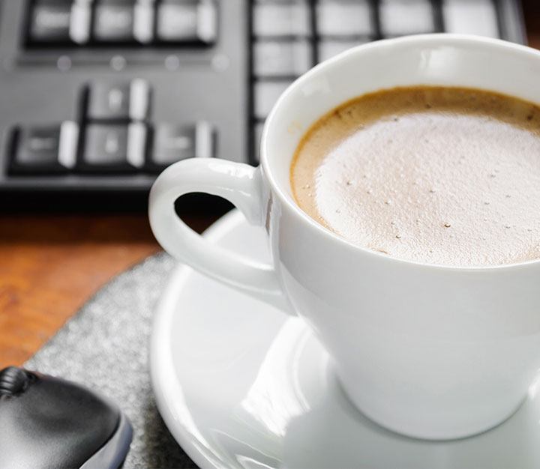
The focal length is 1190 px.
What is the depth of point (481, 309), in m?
0.228
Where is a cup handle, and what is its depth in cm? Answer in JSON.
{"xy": [198, 246], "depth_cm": 26.6}
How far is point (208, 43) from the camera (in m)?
0.353
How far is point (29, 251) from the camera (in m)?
0.327
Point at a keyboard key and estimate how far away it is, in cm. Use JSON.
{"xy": [46, 148], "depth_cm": 32.8}
